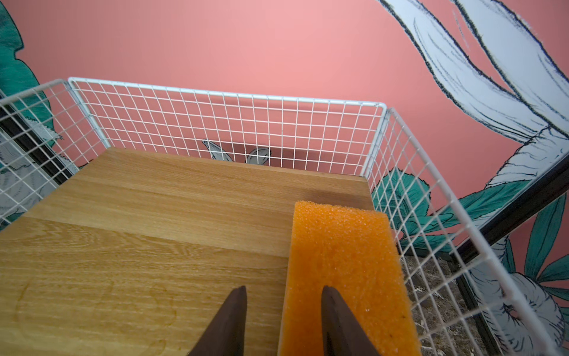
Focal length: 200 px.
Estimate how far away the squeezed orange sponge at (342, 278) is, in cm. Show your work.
Real size ≈ 6.6 cm
Edges: (287, 278), (402, 278)
Size in pixels = 402 − 287 = 115 px
Depth = focal length × real size / size in pixels = 200 × 6.6 / 115 = 11.5 cm
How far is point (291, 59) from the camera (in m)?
0.349
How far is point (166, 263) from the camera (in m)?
0.137
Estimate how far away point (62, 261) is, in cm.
13.6
